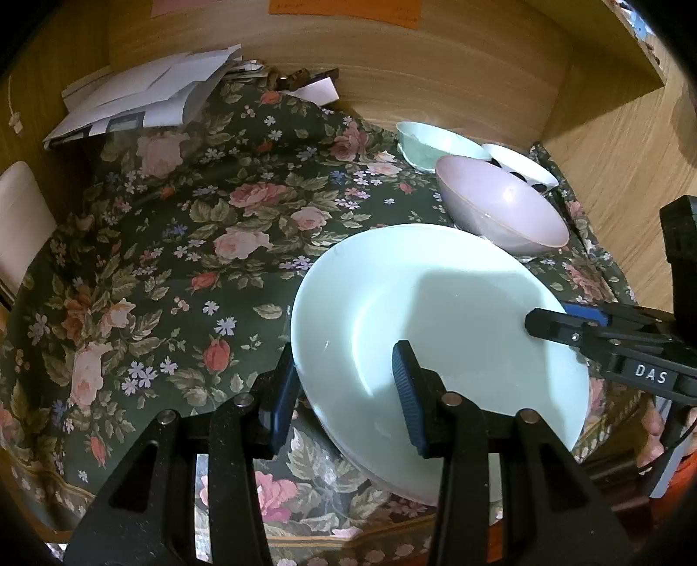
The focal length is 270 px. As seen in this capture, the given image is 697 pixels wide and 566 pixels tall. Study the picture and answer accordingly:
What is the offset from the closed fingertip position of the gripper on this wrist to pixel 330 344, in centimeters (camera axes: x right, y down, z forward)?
(-0.8, -0.5, -0.6)

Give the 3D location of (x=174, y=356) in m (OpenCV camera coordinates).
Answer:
(-0.111, 0.049, 0.141)

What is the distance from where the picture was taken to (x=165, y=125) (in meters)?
0.148

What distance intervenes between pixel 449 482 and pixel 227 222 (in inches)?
9.70

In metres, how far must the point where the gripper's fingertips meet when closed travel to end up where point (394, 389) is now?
0.031

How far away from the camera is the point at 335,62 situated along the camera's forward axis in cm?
28.6

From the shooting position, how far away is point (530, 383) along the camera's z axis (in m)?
0.125

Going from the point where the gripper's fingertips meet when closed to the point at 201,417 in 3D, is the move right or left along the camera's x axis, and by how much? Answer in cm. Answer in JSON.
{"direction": "left", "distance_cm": 4.7}

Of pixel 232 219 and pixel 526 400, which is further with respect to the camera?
pixel 232 219

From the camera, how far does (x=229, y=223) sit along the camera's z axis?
0.741ft

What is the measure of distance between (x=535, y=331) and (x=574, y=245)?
0.953 ft

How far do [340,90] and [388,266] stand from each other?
1.035 feet

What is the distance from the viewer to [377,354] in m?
0.137

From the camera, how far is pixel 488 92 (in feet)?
1.074

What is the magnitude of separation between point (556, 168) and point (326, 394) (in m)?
0.536

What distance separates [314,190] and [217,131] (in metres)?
0.125

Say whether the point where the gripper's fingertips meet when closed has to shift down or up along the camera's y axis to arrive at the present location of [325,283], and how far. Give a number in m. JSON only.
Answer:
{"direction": "up", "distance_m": 0.033}

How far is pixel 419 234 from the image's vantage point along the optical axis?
0.182 metres

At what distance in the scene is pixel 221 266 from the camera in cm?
19.3

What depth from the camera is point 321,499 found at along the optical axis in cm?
10.8

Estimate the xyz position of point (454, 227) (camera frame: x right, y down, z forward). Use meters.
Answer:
(0.111, -0.056, 0.261)

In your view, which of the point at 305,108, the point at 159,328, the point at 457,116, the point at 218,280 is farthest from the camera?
the point at 457,116

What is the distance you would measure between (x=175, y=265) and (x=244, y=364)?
0.353 ft

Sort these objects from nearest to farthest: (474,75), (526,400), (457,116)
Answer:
(526,400) → (474,75) → (457,116)

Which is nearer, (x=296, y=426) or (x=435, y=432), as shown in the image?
(x=435, y=432)

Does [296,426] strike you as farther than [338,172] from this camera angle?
No

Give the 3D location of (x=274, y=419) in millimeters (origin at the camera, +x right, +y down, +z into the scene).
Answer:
(-22, 40, 68)
